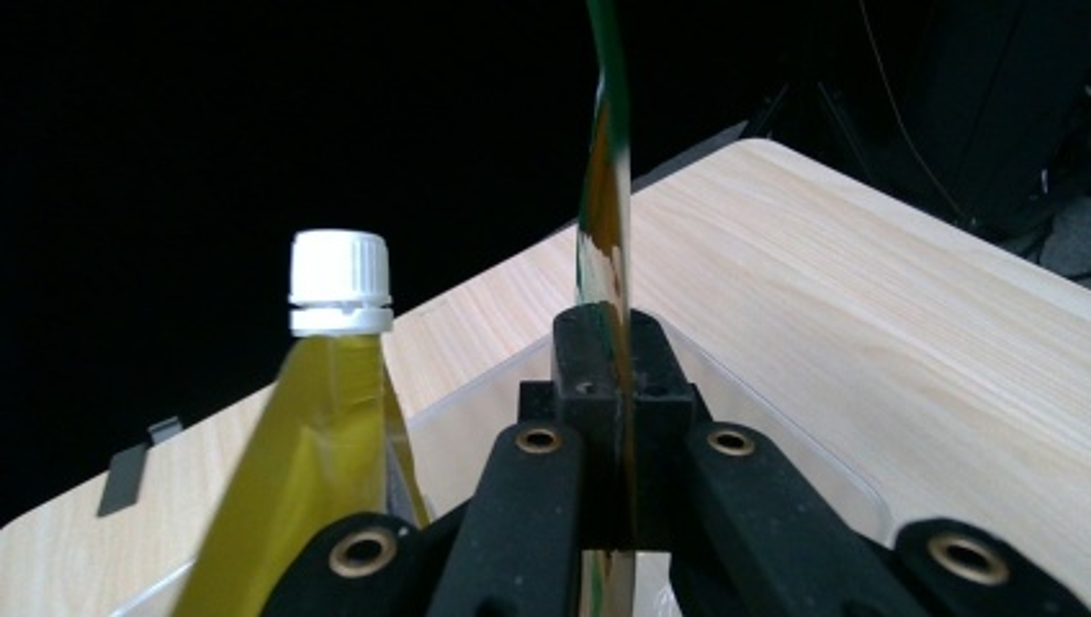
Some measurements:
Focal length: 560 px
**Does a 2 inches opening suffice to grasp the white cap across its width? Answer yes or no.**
Yes

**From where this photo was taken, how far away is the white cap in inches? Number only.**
4.4

